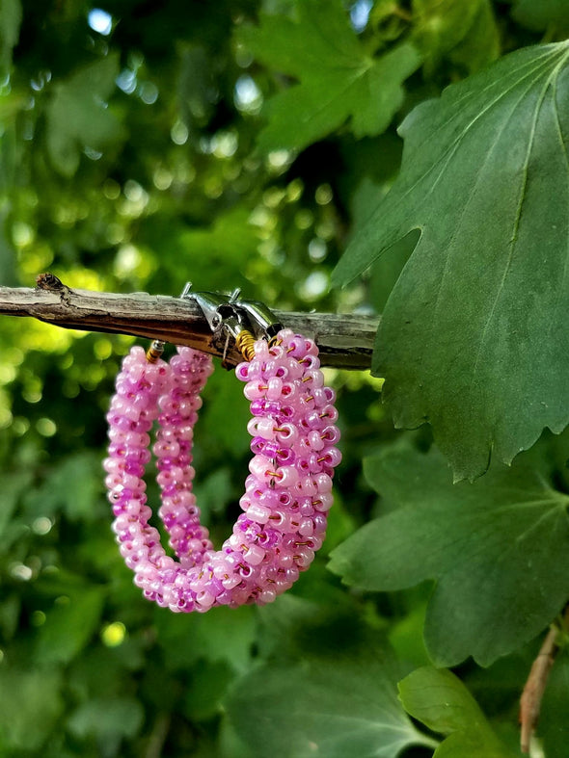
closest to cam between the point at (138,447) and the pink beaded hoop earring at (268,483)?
The pink beaded hoop earring at (268,483), it seems.
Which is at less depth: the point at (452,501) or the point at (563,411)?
The point at (563,411) sits closer.
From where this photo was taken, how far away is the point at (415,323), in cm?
Maybe 15.1 cm.
